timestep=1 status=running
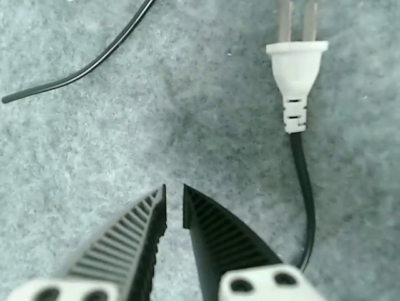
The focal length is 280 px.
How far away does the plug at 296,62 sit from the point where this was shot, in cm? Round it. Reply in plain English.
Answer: The camera sees the plug at 296,62 at a depth of 12 cm.
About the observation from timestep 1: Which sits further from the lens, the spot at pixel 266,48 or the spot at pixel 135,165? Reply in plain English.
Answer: Of the spot at pixel 135,165 and the spot at pixel 266,48, the more distant from the viewpoint is the spot at pixel 135,165.
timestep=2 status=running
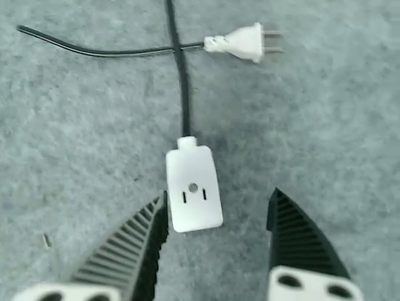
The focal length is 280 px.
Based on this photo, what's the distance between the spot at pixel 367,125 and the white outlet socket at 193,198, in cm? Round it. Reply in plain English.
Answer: The Euclidean distance from the spot at pixel 367,125 to the white outlet socket at 193,198 measures 13 cm.
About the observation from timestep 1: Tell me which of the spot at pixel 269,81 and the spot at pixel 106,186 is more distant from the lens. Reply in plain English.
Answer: Ranking the spot at pixel 269,81 and the spot at pixel 106,186 by depth, the farther comes out as the spot at pixel 106,186.
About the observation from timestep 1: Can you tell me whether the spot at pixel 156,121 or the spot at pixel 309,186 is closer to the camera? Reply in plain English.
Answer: From the camera's viewpoint, the closer of the spot at pixel 156,121 and the spot at pixel 309,186 is the spot at pixel 309,186.
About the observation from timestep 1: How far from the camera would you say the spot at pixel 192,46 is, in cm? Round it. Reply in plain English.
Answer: The range from the camera to the spot at pixel 192,46 is 14 cm.
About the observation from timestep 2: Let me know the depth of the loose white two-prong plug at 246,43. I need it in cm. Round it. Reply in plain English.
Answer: Looking through the camera, the loose white two-prong plug at 246,43 is about 19 cm away.
